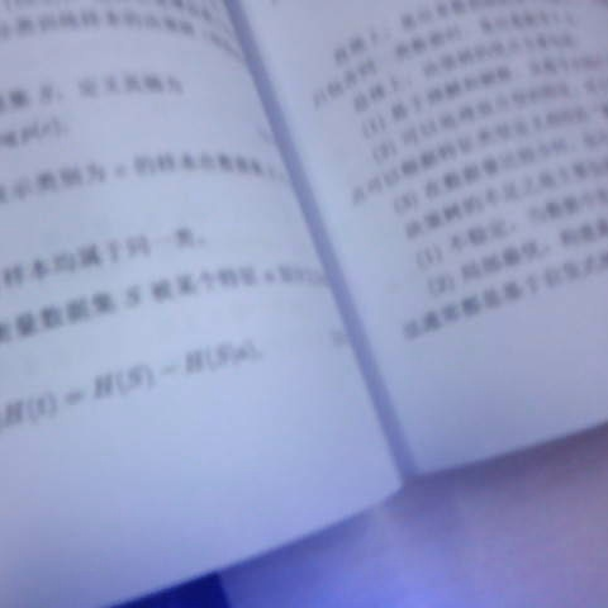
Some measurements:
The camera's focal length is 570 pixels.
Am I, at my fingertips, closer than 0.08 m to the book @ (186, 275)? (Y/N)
Y

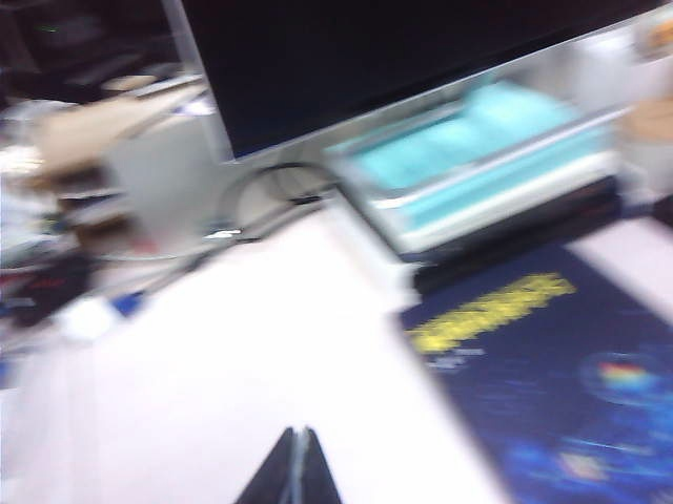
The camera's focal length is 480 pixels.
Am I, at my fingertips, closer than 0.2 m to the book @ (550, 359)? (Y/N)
N

